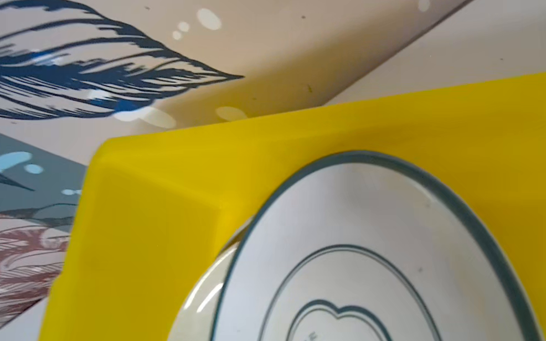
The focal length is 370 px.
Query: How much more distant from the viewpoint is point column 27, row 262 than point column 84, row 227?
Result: 17.6 cm.
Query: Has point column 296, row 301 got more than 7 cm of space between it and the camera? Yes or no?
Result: Yes.
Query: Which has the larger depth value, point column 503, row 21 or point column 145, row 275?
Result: Point column 145, row 275.
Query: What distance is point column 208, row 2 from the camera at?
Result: 25.1 cm.
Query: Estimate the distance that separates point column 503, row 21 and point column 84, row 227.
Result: 28.2 cm.
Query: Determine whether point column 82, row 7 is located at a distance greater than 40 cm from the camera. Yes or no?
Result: No.
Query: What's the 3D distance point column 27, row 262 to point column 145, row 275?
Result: 22.1 cm.
